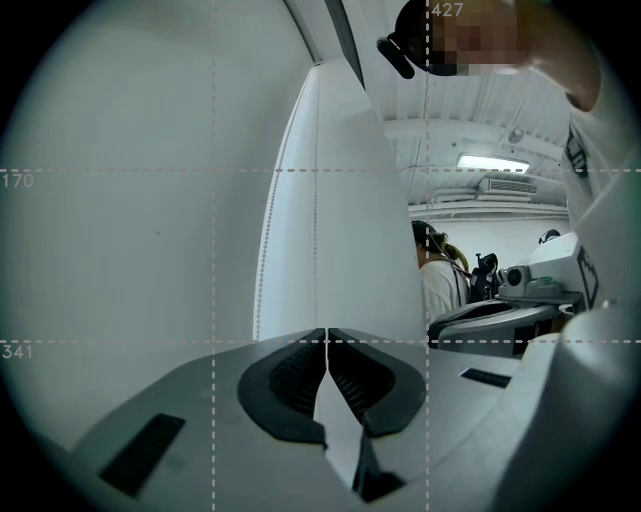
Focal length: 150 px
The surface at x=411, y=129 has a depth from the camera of 0.97 metres.
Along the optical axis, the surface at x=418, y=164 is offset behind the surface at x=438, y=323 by 1.37 metres.
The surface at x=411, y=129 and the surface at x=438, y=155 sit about 0.61 metres from each other.
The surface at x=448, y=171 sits 1.44 metres from the camera.
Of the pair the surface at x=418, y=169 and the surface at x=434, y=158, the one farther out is the surface at x=418, y=169.
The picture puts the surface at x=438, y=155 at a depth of 1.26 metres.
